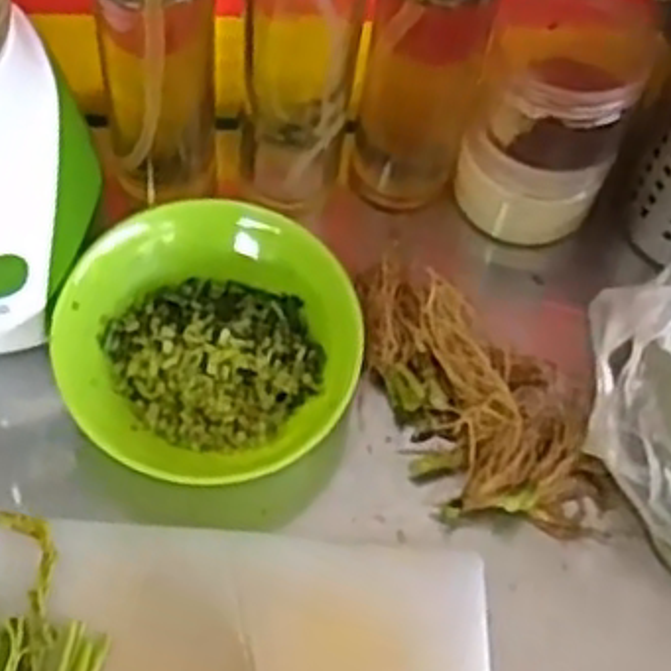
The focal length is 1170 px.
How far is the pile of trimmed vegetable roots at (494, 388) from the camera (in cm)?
67.4
